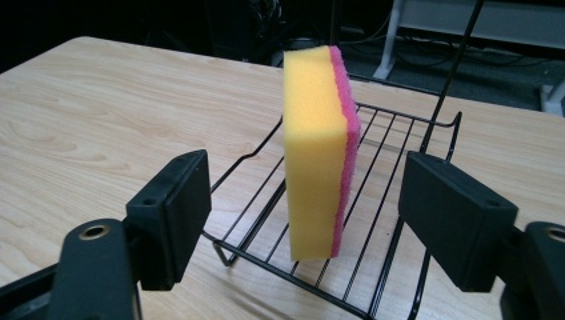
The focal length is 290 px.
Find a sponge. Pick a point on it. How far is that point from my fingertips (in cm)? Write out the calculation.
Where the fingertips would meet: pixel (304, 176), depth ≈ 11.2 cm
Sponge: pixel (320, 119), depth ≈ 11.4 cm
Forward = object depth - fingertip depth = 11.4 - 11.2 = 0.2 cm
Right of the fingertips ≈ 0.6 cm
Down from the fingertips ≈ -2.2 cm
Distance = √(forward² + right² + down²) = √(0.2² + 0.6² + (-2.2)²) = 2.3 cm
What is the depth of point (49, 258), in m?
0.241
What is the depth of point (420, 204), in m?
0.090
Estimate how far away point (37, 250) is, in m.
0.248
